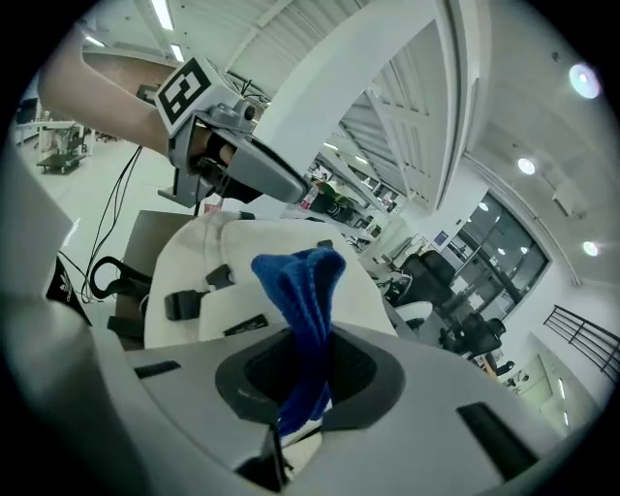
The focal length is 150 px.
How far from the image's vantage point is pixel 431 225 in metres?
4.113

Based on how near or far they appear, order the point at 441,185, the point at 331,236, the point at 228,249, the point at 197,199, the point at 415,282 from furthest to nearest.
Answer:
the point at 441,185, the point at 415,282, the point at 331,236, the point at 228,249, the point at 197,199

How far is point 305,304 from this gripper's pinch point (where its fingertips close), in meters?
0.030

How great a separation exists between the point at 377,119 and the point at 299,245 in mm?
1058

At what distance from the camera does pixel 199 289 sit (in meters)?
0.144

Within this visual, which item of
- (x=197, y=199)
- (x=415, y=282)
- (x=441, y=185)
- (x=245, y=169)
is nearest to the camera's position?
(x=245, y=169)

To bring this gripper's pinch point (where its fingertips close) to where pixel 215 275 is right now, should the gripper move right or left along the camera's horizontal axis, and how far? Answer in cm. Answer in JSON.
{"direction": "left", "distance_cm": 9.6}

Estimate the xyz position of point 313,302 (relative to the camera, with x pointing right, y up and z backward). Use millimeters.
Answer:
(-1, -32, -85)

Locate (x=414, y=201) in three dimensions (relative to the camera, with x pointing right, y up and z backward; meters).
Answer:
(3.590, 1.703, -4.522)

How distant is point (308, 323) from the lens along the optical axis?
0.083 metres

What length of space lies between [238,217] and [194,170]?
118 millimetres

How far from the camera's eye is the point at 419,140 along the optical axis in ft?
6.072

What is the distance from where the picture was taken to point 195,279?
0.149 meters

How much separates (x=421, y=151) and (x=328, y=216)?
253.2 cm

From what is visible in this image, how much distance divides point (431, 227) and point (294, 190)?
564.7 cm

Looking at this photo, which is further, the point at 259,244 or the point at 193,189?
the point at 259,244

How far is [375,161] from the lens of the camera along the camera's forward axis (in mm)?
1548

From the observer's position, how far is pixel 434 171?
201.3cm

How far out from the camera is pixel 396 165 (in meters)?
1.211

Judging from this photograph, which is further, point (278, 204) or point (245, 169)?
point (278, 204)

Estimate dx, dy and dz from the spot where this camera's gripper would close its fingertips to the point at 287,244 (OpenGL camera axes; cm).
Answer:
(-3.6, 6.0, -12.2)

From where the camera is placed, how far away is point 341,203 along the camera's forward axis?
1383 mm

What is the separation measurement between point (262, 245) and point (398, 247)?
550.0 centimetres

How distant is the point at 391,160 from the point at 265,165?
1.562 meters

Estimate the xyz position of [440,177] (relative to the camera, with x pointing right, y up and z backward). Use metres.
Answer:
(2.281, 1.297, -1.994)

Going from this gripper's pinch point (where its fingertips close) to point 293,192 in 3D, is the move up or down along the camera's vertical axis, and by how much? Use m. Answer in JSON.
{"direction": "up", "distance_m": 0.112}
